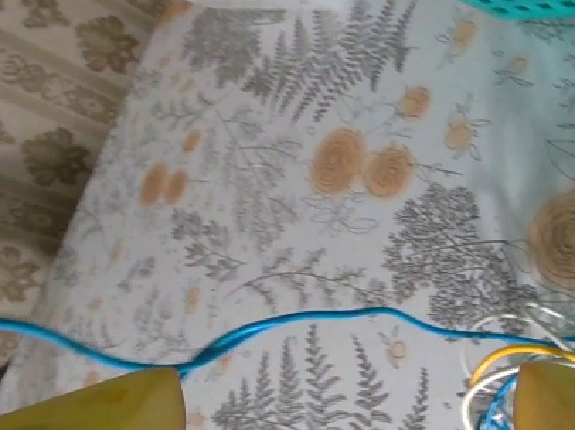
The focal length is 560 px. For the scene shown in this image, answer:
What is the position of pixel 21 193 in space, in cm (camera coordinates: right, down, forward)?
(-28.8, -2.5, 63.1)

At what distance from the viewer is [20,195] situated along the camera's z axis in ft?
2.070

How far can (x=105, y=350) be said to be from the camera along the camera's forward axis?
1.471 feet

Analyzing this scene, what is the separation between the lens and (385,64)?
309 mm

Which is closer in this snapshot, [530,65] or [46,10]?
[530,65]

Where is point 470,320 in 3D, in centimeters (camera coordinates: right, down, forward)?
(7.6, 4.3, 22.4)

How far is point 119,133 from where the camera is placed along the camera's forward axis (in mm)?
573

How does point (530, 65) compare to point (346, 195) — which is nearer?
point (530, 65)

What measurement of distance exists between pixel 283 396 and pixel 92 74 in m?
0.489

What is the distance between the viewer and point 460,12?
27.8 cm

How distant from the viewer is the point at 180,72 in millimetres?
513

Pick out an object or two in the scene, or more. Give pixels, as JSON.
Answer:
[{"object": "cables", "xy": [541, 348]}]

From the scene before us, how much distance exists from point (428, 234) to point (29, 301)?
54.7cm

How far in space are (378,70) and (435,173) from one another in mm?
85

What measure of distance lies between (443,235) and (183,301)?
0.675 ft

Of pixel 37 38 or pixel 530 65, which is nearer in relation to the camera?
pixel 530 65

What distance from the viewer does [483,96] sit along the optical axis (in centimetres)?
25.1

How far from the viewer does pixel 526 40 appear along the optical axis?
0.243 m
